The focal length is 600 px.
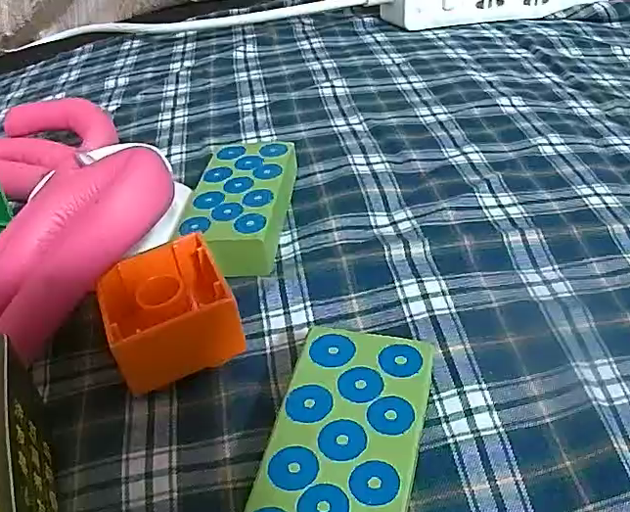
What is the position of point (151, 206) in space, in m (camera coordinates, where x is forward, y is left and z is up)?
(0.148, 0.041, 0.014)

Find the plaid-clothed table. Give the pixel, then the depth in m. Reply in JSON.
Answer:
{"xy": [567, 320], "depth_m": 0.158}

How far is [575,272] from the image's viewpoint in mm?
173

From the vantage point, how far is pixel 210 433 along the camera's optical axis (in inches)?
5.46

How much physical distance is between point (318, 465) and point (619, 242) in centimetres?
13.1

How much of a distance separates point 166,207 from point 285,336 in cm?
4.7

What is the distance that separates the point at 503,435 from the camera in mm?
131

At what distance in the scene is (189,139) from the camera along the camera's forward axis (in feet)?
0.86

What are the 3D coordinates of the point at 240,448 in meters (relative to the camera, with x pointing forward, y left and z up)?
(0.134, 0.018, -0.044)

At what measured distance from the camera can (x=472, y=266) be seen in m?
0.18

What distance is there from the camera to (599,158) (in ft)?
0.75

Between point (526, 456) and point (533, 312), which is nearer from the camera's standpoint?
point (526, 456)

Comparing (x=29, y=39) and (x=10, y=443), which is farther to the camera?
(x=29, y=39)

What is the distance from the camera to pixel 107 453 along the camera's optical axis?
0.14 m

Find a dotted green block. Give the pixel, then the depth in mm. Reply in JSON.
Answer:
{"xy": [337, 477], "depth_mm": 111}

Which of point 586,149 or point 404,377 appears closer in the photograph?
point 404,377

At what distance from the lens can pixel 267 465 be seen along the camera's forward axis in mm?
114

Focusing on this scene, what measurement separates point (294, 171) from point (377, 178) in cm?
3.0
